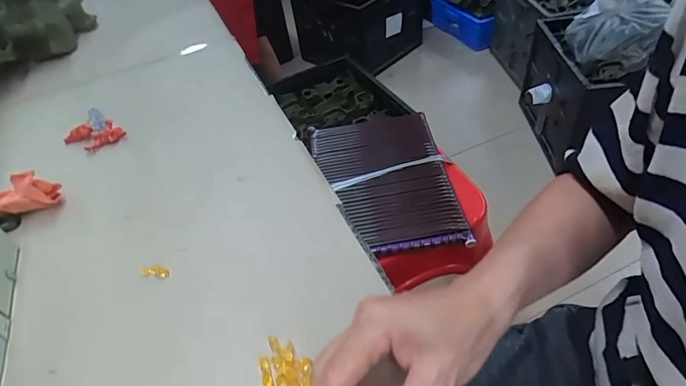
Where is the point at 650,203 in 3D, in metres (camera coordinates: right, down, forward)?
(0.201, 0.007, 0.271)

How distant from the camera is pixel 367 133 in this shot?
0.788 m

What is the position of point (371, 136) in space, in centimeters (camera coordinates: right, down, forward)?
(5.4, -10.7, 78.2)

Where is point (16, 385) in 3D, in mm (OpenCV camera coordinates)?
(-235, 138, 298)

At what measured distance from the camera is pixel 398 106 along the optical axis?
3.786 ft

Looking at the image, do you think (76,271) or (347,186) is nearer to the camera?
(76,271)

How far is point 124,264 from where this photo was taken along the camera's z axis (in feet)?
1.249

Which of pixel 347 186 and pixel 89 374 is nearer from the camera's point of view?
pixel 89 374

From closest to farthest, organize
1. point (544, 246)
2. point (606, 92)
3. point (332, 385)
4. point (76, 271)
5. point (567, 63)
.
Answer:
point (332, 385) → point (544, 246) → point (76, 271) → point (606, 92) → point (567, 63)

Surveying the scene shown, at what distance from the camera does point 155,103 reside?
1.709ft

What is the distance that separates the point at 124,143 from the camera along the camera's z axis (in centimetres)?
48.9

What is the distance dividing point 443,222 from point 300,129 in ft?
2.059

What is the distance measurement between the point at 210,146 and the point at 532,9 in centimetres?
142.7

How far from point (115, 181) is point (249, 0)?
79.9cm

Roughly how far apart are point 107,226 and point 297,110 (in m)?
0.856

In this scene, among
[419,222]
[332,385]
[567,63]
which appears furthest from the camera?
[567,63]

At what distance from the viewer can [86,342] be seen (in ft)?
1.084

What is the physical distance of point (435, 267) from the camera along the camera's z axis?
2.201 feet

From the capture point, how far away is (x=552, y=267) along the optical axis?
302mm

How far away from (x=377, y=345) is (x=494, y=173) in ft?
4.227

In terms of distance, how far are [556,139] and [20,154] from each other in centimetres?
133.5

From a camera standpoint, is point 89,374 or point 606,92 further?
point 606,92

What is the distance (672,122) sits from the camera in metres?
0.246
